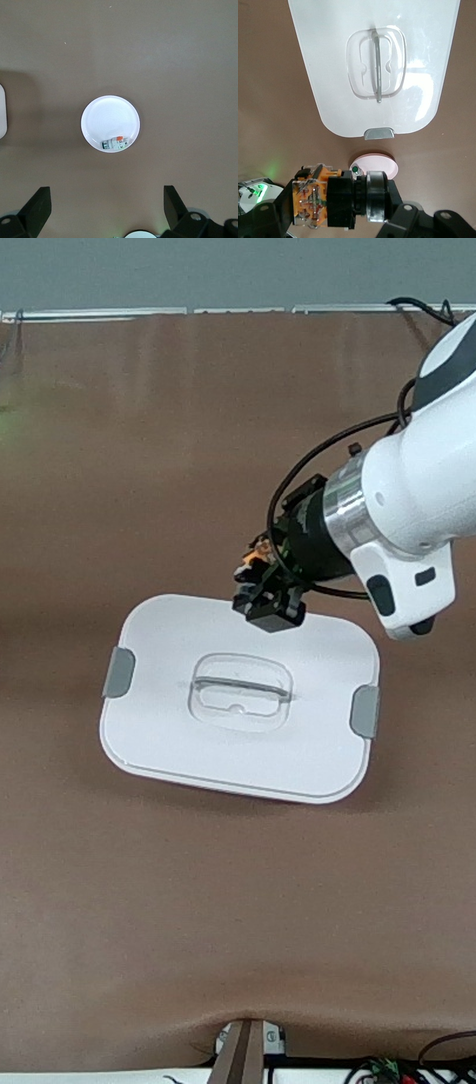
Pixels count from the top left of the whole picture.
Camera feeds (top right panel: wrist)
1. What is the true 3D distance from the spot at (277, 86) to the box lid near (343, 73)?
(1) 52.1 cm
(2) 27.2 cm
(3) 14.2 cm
2
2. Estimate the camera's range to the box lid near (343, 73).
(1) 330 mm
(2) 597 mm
1
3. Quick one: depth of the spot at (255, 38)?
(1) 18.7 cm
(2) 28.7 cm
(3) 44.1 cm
3
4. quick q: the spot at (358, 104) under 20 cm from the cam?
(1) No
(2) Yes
1
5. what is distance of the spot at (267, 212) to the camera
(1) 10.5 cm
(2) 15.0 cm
1
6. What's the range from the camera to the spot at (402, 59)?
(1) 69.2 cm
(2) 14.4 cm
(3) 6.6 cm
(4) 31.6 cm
4
